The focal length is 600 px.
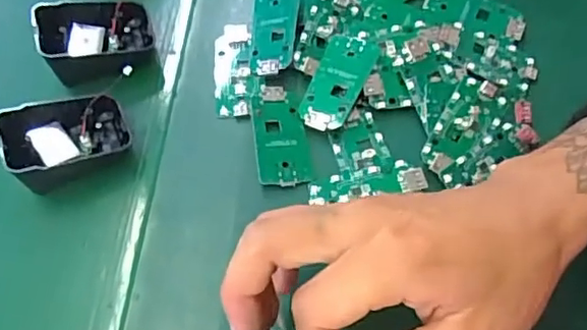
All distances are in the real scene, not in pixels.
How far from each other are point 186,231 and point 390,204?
0.136m

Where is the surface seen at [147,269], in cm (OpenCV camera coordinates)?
(-7.9, 5.6, 32.1)

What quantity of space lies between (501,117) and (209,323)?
0.203 metres

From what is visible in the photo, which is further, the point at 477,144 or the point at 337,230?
the point at 477,144

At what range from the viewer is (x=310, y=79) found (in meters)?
0.367

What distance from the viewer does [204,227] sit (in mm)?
334

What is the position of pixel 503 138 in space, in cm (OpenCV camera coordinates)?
(12.2, -1.6, 35.2)

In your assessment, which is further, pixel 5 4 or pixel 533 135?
pixel 5 4

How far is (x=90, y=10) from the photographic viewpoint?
0.385 m

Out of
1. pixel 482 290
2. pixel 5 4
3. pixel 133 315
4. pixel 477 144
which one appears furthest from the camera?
pixel 5 4

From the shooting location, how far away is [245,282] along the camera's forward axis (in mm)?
236

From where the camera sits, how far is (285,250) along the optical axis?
23.4cm

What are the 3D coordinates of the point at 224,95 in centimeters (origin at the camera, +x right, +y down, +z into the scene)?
(-4.3, -4.3, 36.9)

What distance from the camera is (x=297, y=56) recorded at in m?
0.370

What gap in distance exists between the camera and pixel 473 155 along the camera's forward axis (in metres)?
0.343

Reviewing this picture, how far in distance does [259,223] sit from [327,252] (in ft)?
0.095

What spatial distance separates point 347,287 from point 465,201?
6.6 cm

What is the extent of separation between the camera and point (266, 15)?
1.255 ft

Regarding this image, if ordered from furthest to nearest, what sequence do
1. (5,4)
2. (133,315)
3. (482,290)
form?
(5,4) → (133,315) → (482,290)

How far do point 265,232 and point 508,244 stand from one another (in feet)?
0.309

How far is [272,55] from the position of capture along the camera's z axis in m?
0.370

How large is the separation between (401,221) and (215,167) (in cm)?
15.3

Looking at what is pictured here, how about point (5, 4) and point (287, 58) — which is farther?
point (5, 4)
